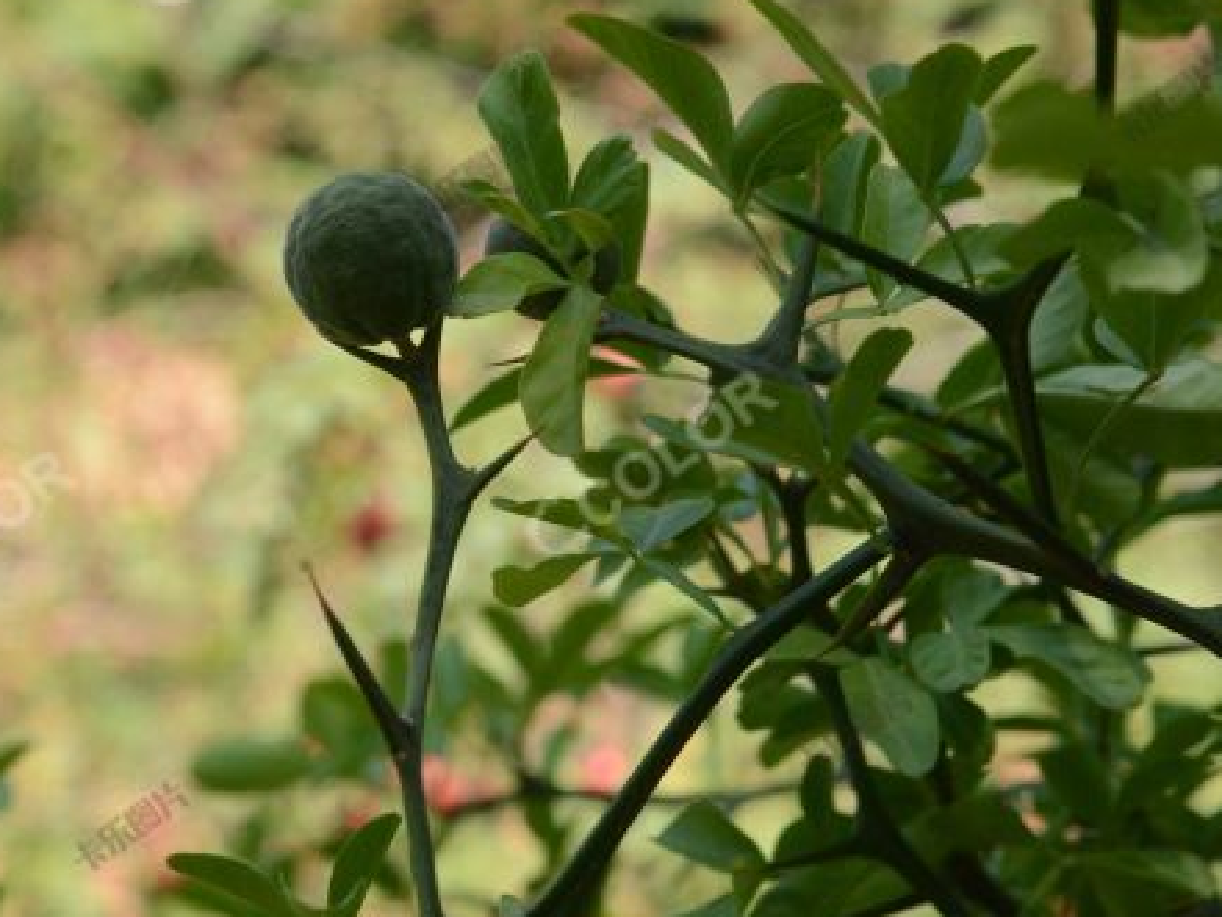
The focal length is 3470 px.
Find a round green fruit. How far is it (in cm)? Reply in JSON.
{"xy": [372, 259], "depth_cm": 66.8}
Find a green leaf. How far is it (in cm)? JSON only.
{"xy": [1151, 411], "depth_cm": 67.1}
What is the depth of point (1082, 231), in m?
0.61
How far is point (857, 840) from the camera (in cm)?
71.9
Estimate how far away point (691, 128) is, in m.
0.68
